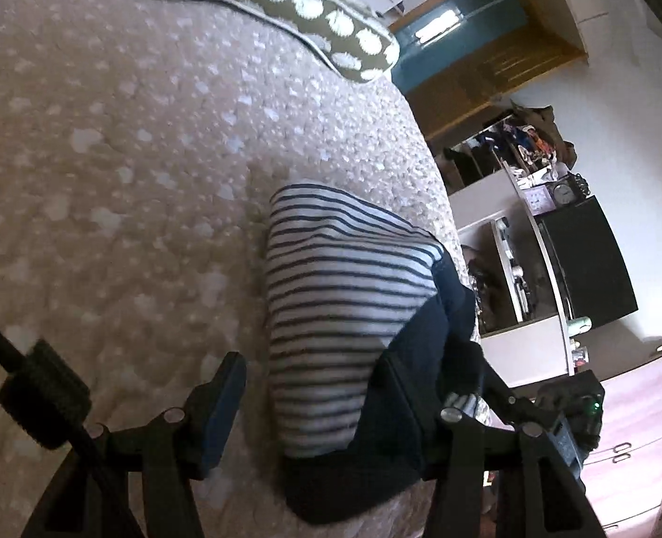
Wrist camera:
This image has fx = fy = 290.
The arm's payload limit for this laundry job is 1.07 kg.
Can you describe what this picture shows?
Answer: A folded striped and dark blue garment lies on a beige patterned bed between black gripper parts, with a cushion, shelves and a TV in the room behind.
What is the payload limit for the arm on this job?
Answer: 1.07 kg
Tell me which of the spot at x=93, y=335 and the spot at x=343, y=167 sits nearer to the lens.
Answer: The spot at x=93, y=335, it seems.
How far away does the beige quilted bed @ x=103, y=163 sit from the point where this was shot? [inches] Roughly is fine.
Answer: Its depth is about 4 inches.
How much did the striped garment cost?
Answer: The photo can't show what the garment cost.
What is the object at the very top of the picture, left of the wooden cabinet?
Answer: It is a green cushion or pillow with a white pattern.
